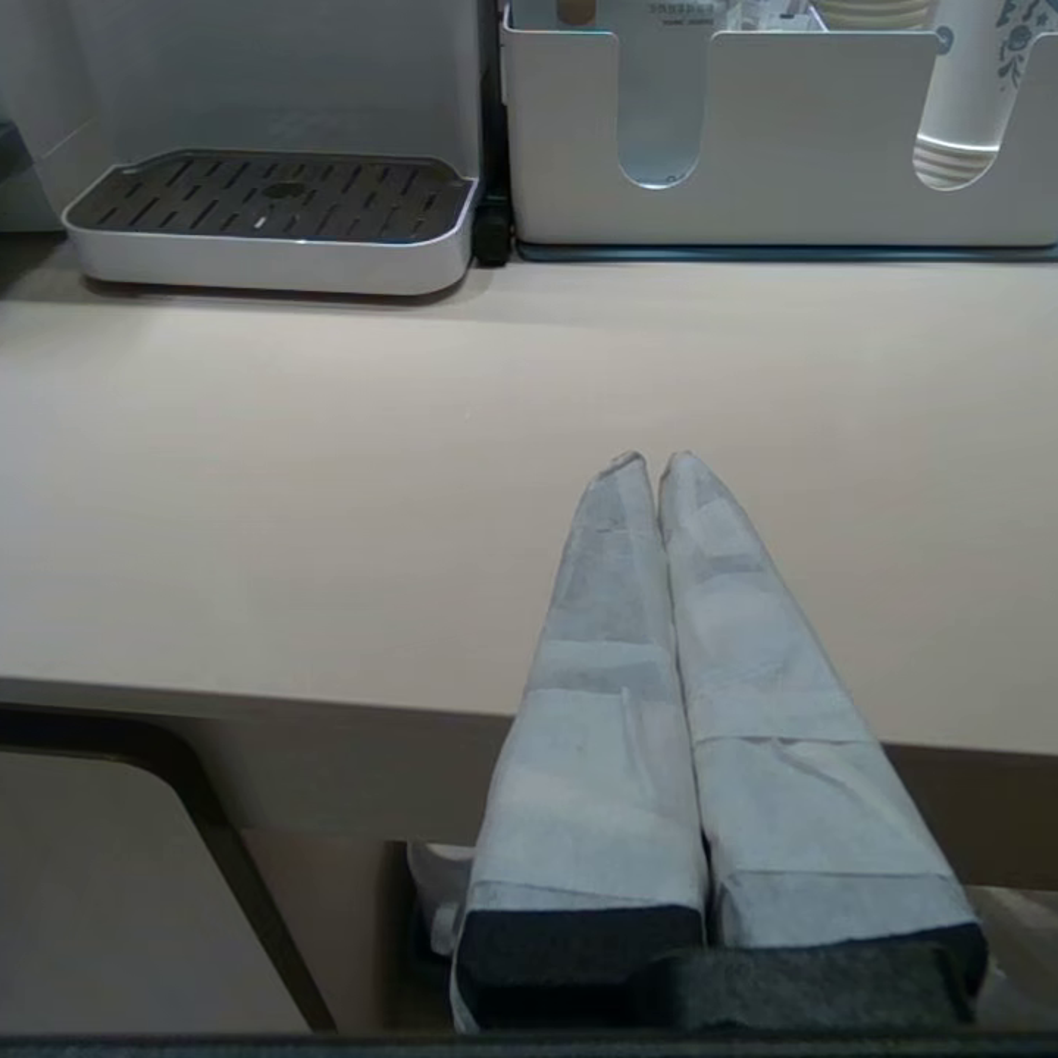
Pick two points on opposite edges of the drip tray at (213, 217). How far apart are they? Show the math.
True size ≈ 19.2 cm
Edge pixels: (66, 212), (469, 228)
Apparent size = √((469 - 66)² + (228 - 212)²) = 403 px
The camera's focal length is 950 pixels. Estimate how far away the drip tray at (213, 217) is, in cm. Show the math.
Distance from the camera = focal length · true size / apparent size = 950 · 19.2 / 403 = 45.3 cm
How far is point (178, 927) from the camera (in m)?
0.406
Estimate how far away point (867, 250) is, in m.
0.486
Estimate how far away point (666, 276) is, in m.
0.469
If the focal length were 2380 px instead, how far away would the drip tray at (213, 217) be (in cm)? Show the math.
Distance from the camera = focal length · true size / apparent size = 2380 · 19.2 / 403 = 113.4 cm
